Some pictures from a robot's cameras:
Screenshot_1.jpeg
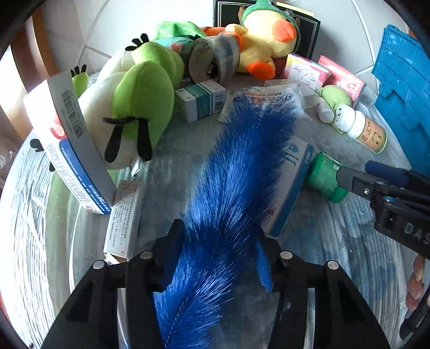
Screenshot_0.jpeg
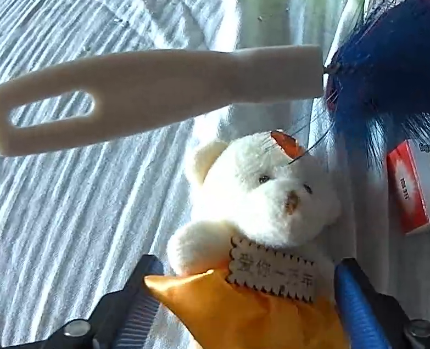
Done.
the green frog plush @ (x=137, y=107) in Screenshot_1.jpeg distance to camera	10.2 centimetres
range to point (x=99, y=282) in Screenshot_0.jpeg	13.6 centimetres
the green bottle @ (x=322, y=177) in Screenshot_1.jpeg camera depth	12.3 centimetres
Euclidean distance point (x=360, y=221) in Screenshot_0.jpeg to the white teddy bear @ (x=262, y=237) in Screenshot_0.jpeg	6.0 centimetres
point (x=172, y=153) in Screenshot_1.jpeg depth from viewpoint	17.5 centimetres
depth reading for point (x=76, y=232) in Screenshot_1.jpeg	11.9 centimetres
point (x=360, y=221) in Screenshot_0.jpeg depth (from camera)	13.3 centimetres
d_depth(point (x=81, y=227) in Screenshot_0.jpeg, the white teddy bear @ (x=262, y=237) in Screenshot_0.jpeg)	4.8 centimetres
